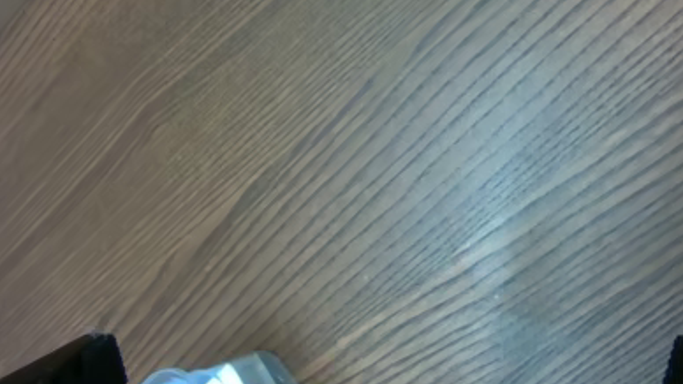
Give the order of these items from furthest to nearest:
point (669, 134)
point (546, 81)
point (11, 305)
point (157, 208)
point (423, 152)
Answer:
point (11, 305), point (157, 208), point (423, 152), point (546, 81), point (669, 134)

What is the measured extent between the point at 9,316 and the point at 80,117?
17.3 centimetres

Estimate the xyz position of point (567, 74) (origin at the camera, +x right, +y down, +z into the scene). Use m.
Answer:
(0.129, -0.067, 0.314)

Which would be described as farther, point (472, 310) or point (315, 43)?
point (315, 43)

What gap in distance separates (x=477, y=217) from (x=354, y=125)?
9.8cm

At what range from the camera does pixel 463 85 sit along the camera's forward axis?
338 millimetres

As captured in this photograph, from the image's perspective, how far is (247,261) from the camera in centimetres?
39.9

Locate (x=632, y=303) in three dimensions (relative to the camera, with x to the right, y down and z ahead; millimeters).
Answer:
(158, 61, 302)

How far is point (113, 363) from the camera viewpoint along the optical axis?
100 millimetres

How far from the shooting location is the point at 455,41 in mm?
340

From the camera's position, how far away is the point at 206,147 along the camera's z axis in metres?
0.413

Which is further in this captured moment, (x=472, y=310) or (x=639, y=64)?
(x=472, y=310)

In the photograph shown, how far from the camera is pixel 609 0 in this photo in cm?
30.4

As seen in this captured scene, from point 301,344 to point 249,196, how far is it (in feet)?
0.343

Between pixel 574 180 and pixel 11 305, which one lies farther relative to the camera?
pixel 11 305

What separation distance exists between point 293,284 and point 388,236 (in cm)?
7.4

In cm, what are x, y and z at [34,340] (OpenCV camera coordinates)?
(-24.2, 11.7, 47.7)

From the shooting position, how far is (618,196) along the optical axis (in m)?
0.304

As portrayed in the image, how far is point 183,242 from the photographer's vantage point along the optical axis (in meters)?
0.420

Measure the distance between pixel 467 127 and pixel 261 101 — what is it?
0.473 feet

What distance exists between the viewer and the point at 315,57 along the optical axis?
0.378 m

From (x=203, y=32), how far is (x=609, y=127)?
0.927 ft

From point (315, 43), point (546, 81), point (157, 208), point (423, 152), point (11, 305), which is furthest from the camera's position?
point (11, 305)
